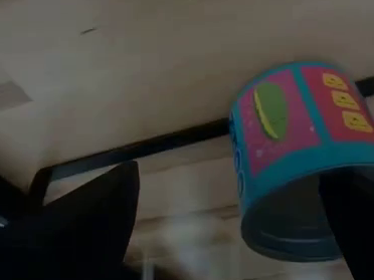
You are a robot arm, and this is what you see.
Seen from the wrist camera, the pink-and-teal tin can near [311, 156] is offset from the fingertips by 2.2 centimetres to the right.
